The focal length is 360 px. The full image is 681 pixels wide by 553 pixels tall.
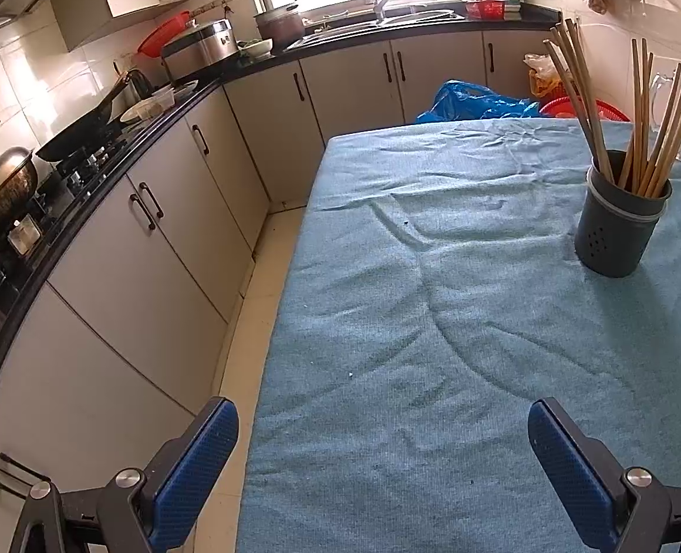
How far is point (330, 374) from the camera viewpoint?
28.6 cm

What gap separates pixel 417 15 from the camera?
1.302 meters

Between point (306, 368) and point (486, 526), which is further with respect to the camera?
point (306, 368)

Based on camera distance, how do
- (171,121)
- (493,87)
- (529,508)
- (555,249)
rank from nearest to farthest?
(529,508)
(555,249)
(171,121)
(493,87)

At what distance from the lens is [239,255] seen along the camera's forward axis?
145.3cm

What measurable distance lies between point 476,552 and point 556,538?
53 mm

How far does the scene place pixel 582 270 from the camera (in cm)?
29.0

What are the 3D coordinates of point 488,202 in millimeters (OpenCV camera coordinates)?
(170, -89, 390)

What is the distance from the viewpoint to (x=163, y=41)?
4.342 feet

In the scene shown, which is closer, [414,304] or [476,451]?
[476,451]

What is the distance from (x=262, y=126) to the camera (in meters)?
1.498

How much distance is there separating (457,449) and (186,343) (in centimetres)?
100.2

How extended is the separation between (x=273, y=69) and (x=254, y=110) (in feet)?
0.682

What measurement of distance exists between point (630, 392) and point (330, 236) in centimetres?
34.0

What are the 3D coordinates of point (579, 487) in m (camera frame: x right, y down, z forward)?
(0.058, 0.052, 0.064)

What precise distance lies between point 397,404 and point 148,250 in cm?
90.0

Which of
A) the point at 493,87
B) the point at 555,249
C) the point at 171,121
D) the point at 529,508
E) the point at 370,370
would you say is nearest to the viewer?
the point at 529,508

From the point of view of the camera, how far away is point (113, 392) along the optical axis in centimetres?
70.8

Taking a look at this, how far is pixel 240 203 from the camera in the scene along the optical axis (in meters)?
1.497

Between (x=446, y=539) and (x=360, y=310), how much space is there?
206 mm

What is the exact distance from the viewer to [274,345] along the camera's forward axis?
32.1cm

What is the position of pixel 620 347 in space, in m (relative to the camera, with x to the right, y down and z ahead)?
(0.228, 0.056, 0.227)

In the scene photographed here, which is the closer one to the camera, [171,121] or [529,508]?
[529,508]
